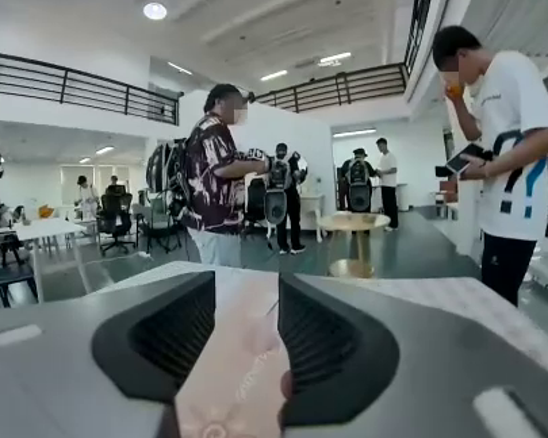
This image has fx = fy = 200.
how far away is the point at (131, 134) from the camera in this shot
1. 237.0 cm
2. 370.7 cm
2
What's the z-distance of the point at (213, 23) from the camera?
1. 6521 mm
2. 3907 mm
2
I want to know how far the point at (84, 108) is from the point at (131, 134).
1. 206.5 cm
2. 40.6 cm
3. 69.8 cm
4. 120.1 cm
4
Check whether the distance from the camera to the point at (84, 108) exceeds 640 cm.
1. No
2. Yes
1
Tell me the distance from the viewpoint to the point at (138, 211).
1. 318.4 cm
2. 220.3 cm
1
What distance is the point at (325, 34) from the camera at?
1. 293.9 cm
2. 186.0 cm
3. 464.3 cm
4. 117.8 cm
3
